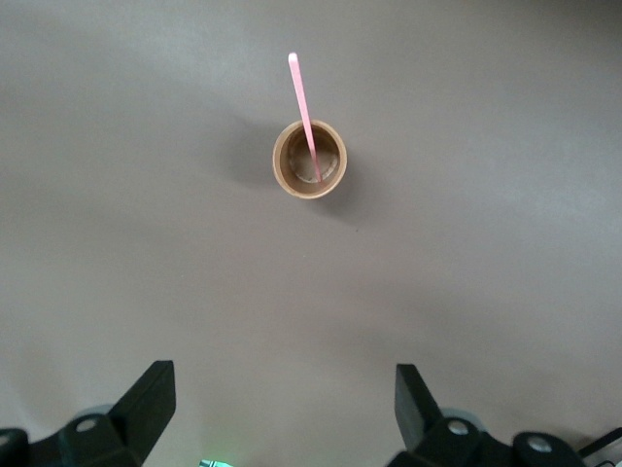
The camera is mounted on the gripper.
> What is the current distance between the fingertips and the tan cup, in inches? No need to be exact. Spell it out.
fifteen inches
